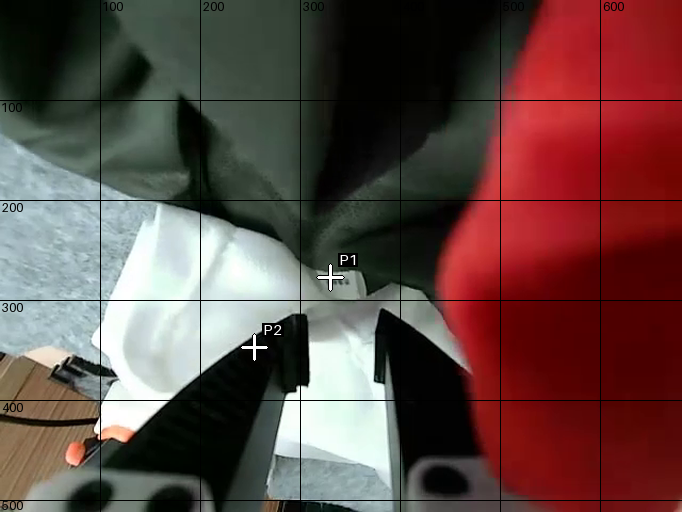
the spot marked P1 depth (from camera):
16 centimetres
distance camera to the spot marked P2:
12 centimetres
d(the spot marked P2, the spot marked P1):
4 centimetres
